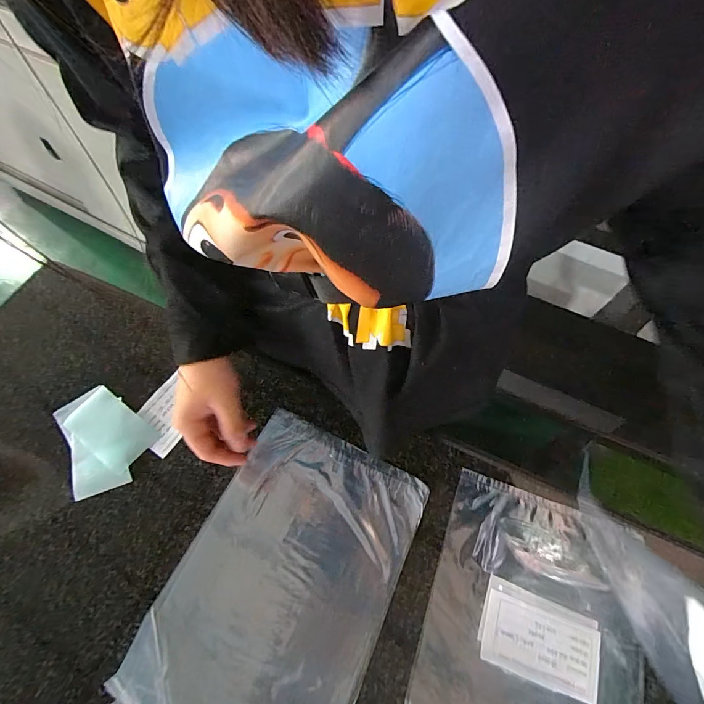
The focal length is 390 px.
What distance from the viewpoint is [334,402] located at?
469 millimetres

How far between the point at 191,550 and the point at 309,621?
136 mm

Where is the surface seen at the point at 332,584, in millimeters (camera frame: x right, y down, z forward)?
(-19, 232, 387)

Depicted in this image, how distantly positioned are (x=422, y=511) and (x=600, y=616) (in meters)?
0.192

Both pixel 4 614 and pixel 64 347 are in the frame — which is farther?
pixel 64 347

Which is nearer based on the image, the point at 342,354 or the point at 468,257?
the point at 468,257

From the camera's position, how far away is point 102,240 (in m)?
1.466

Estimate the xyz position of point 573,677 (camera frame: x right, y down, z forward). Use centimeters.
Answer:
(20.1, 29.7, 35.2)

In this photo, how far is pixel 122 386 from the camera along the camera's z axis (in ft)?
1.549

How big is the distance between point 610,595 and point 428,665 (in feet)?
0.641

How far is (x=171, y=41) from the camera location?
0.481ft

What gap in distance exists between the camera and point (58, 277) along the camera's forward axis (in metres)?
0.559

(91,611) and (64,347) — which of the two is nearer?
(91,611)

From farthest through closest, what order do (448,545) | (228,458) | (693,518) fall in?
(448,545), (228,458), (693,518)

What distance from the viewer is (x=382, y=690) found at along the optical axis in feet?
1.126

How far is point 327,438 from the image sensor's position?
1.484 feet

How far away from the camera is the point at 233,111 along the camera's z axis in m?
0.171

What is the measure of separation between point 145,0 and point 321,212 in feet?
0.320

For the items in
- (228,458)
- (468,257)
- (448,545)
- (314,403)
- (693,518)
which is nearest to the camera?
(468,257)

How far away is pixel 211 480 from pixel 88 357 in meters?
0.242

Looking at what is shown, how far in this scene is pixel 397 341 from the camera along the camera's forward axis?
11.60 inches

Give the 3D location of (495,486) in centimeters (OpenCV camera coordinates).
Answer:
(16.1, 15.0, 43.1)

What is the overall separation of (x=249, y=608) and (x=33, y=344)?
1.402 feet
